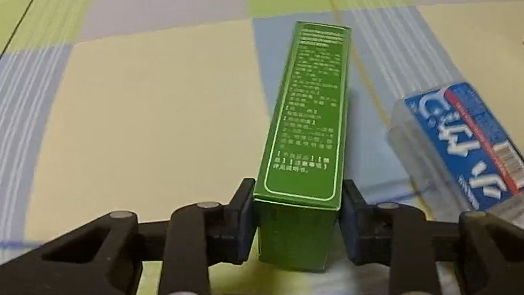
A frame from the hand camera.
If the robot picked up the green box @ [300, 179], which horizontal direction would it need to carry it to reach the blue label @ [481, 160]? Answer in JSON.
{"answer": "right"}

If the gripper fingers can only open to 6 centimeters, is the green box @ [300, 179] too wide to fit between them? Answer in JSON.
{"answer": false}

